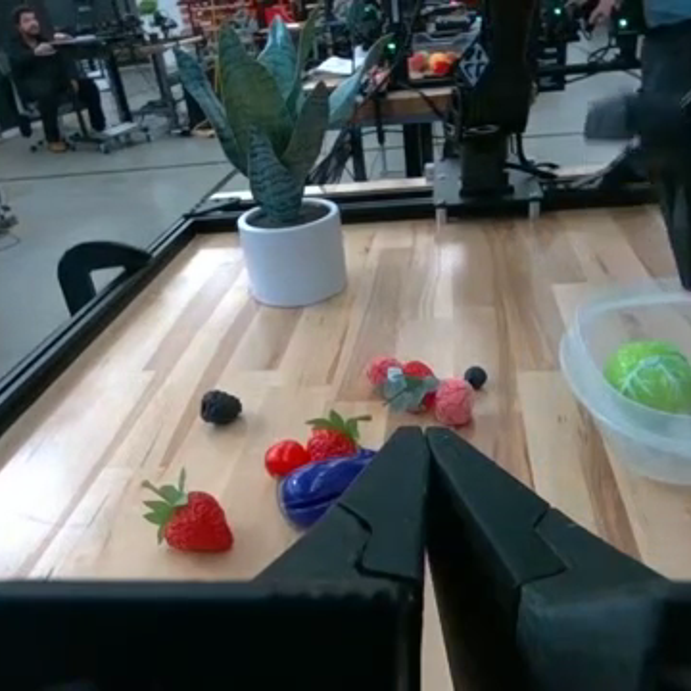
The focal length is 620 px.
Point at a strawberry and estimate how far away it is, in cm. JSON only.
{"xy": [187, 515], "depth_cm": 31.7}
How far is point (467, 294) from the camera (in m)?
0.55
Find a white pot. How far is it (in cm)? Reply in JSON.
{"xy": [292, 256], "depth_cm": 55.6}
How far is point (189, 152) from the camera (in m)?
4.87
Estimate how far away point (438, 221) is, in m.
0.73
